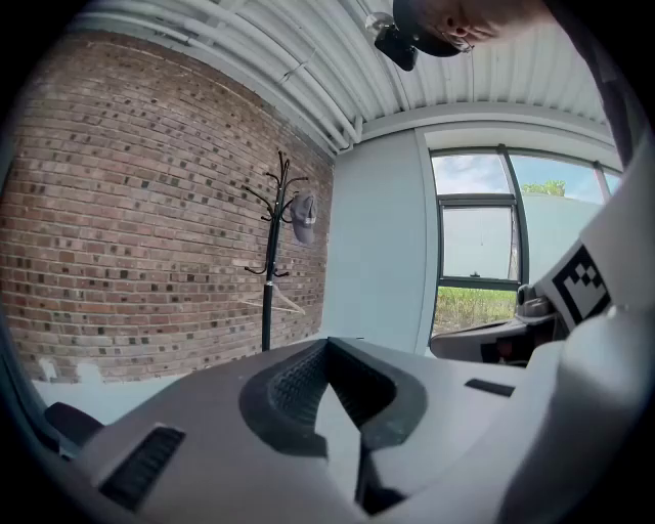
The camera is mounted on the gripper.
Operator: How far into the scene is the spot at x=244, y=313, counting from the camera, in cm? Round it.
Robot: 102 centimetres.
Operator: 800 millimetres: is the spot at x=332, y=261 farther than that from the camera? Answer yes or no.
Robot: Yes.
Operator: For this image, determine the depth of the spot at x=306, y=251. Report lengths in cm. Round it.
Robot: 156 centimetres.
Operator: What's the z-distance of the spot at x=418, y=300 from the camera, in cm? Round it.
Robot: 126 centimetres.
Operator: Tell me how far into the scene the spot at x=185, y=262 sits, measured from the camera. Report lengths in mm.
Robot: 702 millimetres.
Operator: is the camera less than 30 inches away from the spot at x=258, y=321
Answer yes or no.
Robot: No.
